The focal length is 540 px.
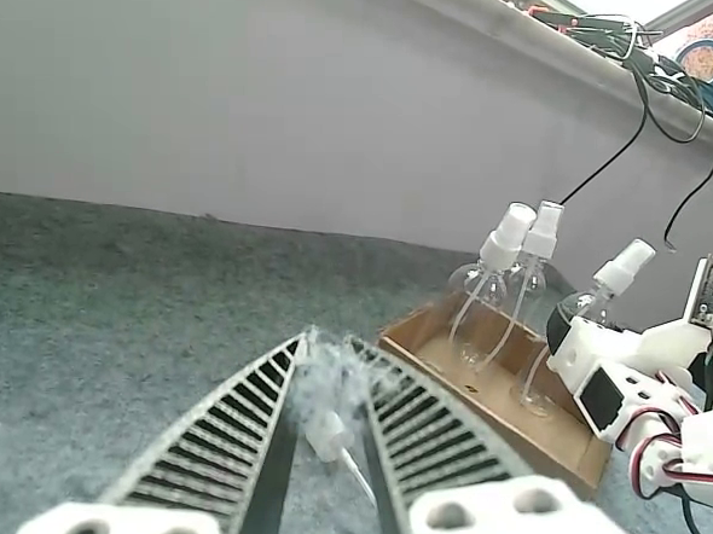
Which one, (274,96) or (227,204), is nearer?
(274,96)

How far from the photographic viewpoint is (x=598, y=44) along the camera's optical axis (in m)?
0.596

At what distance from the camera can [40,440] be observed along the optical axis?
0.243 meters

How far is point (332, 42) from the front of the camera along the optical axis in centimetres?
45.4

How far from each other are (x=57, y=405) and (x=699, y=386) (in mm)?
344

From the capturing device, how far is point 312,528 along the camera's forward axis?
26.0cm

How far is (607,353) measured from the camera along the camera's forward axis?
0.331 m

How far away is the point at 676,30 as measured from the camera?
1489mm

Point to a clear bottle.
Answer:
(319, 398)

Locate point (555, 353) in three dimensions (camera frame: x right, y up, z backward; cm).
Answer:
(13.5, -5.9, -37.5)

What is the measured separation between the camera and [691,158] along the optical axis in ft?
2.460

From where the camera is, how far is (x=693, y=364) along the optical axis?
1.025 ft

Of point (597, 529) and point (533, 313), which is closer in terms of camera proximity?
point (597, 529)

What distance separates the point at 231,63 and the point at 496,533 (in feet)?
1.392

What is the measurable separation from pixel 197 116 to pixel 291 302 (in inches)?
6.70

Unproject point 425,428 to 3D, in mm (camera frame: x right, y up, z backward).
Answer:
(13, -29, -99)

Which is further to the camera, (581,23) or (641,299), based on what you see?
(641,299)

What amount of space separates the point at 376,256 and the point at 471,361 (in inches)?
6.60
